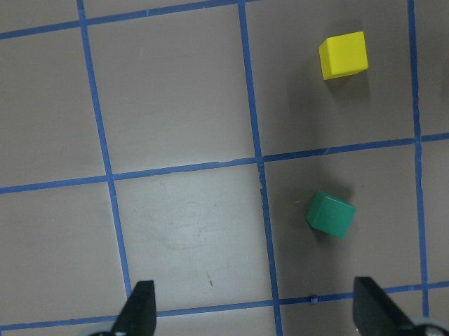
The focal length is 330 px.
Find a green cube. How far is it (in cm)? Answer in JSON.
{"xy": [330, 215], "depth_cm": 46.2}
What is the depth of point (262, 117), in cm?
50.0
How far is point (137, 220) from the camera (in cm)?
52.8
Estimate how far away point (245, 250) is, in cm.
52.9
